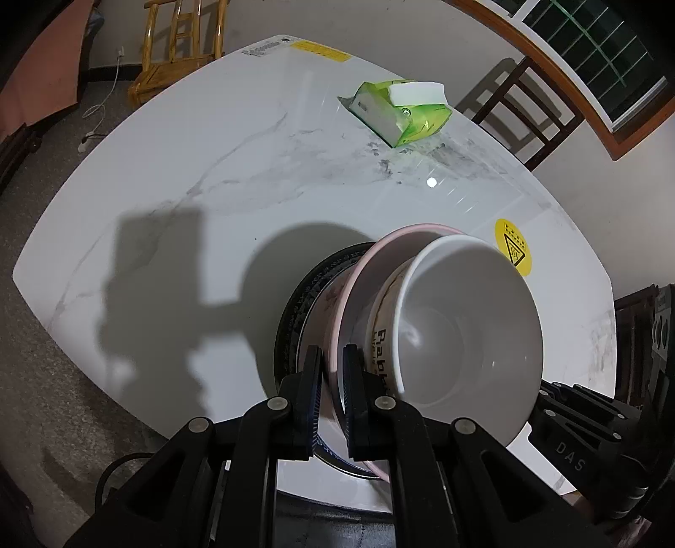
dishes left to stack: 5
I need to know which of the spot located at (468, 324) and the green tissue pack located at (401, 112) is farther from the camera. Reply in plain English. -> I think the green tissue pack.
More than 30 centimeters between the camera and the spot at pixel (312, 304)? True or false? -> false
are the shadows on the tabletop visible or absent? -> visible
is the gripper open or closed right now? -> mostly closed, small gap left
quick check: the spot at pixel (487, 146) or the spot located at (210, 177) closer to cam? Reply in plain English. -> The spot located at (210, 177) sits closer.
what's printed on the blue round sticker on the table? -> the round sticker is actually yellow, not blue, and it has a black triangle warning symbol on it.
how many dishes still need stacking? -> there are 5 dishes left to stack.
